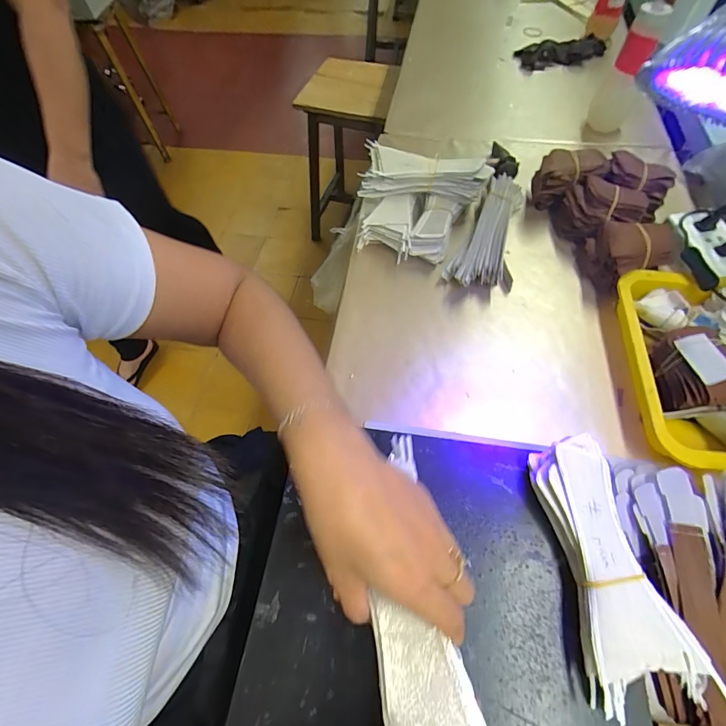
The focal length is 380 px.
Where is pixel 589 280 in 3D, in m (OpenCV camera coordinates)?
(0.318, -0.116, 0.533)

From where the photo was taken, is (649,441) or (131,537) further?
(649,441)

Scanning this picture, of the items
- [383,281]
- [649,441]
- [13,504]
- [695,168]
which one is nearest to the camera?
[13,504]

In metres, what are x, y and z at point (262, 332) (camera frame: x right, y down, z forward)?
(-0.082, -0.025, 0.316)

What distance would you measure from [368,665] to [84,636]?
0.664ft

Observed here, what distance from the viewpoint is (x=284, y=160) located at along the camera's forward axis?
1784 mm

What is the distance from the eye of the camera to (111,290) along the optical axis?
0.226m

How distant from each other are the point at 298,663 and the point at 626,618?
0.807 ft

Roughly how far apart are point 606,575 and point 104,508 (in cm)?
34.1

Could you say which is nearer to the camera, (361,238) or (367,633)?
(367,633)

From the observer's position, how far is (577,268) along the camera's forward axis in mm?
550

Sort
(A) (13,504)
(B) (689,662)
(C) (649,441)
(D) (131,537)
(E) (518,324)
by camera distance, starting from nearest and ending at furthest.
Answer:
1. (A) (13,504)
2. (D) (131,537)
3. (B) (689,662)
4. (C) (649,441)
5. (E) (518,324)

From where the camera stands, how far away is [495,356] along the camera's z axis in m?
0.480

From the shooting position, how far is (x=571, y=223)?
549mm

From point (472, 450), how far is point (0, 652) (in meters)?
0.337

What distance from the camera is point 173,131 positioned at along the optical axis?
2036 millimetres

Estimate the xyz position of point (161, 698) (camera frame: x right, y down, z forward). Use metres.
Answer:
(-0.163, 0.272, 0.313)

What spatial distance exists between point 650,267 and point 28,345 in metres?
0.626

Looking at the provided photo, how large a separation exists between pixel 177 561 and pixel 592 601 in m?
0.292

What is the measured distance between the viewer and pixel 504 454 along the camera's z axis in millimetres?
372

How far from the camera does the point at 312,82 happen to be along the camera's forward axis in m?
1.232

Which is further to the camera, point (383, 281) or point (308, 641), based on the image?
point (383, 281)

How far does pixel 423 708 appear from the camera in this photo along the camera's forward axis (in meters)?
0.210
